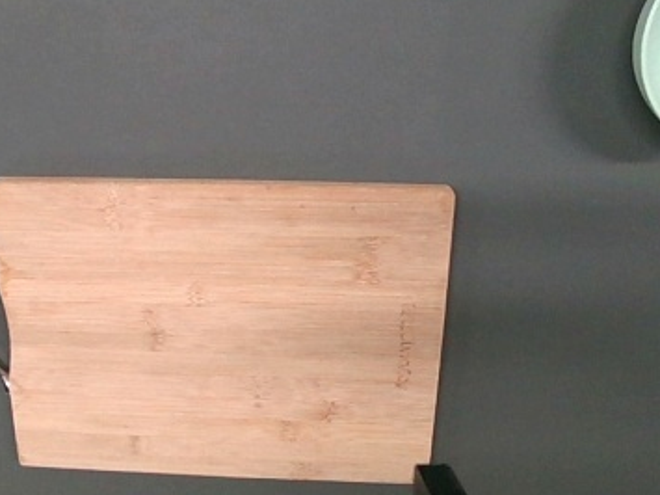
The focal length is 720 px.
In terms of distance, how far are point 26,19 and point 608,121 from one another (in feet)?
1.30

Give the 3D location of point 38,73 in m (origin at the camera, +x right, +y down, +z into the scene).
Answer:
(-0.201, -0.120, 0.476)

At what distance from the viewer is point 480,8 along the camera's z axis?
0.48 metres

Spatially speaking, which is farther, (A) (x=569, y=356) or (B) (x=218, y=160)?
(A) (x=569, y=356)

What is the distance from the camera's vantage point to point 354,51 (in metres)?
0.48

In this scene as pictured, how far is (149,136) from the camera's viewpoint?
49.3 cm

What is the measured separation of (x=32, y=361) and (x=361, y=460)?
0.27m

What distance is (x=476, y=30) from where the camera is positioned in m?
0.48

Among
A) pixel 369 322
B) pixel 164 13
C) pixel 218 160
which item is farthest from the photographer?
pixel 369 322

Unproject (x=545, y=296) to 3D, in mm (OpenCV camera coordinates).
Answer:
(154, 35, 541)

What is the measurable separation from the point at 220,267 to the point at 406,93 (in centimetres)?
17.6

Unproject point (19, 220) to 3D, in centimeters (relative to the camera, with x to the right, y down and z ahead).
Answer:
(-22.4, -1.9, 49.8)

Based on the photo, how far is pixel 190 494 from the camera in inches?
22.98

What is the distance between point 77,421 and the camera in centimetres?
55.3

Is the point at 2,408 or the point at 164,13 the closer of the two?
the point at 164,13

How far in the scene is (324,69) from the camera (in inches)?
19.06

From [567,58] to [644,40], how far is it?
56 mm

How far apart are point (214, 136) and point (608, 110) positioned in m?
0.27

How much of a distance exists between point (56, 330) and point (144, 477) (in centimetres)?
14.5

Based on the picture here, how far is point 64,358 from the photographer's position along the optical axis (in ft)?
1.75

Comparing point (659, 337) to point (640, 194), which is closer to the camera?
point (640, 194)

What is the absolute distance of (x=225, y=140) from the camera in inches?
19.51

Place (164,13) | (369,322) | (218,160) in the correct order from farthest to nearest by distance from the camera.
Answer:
(369,322) → (218,160) → (164,13)
